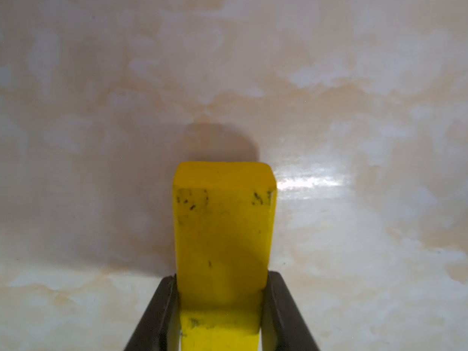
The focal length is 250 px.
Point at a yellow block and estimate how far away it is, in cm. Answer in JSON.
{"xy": [224, 194], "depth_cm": 6.8}
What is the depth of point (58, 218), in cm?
9.0
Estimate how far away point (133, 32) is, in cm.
6.8
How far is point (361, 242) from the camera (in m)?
0.101
